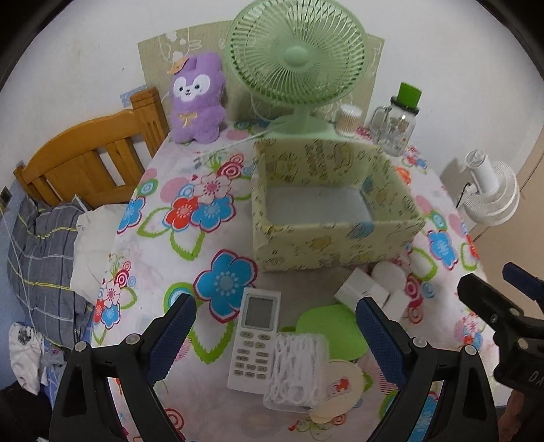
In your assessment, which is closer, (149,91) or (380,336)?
(380,336)

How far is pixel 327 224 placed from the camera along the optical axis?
187 mm

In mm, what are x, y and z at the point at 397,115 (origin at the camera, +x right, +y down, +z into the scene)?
(272, -273, 346)

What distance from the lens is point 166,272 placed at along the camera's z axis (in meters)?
0.263

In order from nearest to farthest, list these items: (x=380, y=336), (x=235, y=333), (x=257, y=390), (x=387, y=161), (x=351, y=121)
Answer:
(x=380, y=336) < (x=257, y=390) < (x=235, y=333) < (x=387, y=161) < (x=351, y=121)

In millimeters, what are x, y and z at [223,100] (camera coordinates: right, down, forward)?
(-132, -353, 441)

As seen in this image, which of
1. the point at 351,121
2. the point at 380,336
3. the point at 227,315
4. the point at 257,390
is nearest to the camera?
the point at 380,336

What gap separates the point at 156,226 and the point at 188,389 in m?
0.250

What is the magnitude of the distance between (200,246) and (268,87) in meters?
0.267

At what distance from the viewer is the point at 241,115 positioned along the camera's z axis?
0.482m

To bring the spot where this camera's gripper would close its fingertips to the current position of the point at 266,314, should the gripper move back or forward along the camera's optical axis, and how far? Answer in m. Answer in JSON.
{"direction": "forward", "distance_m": 0.091}

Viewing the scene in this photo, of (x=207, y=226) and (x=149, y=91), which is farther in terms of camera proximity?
(x=149, y=91)

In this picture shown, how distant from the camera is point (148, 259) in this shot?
0.271m

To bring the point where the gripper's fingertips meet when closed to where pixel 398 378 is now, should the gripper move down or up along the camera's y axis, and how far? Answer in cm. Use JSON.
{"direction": "down", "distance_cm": 2.0}

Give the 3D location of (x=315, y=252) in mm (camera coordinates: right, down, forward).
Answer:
(44, 16, 224)

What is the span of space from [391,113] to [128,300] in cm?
61.2

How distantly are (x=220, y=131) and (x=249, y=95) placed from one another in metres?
0.120

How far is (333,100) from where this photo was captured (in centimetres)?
28.9

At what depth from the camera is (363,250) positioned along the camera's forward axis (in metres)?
0.232

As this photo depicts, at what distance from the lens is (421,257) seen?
11.06 inches

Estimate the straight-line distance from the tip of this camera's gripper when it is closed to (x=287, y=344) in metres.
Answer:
0.096

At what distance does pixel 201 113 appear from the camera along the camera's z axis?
0.372 m

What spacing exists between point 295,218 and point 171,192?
23.1 cm

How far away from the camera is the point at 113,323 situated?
0.214 metres

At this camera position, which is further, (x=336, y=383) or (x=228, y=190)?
(x=228, y=190)

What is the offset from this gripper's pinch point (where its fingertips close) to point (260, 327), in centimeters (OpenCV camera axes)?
(-1.5, 6.3, 8.2)

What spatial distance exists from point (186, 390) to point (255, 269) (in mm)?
182
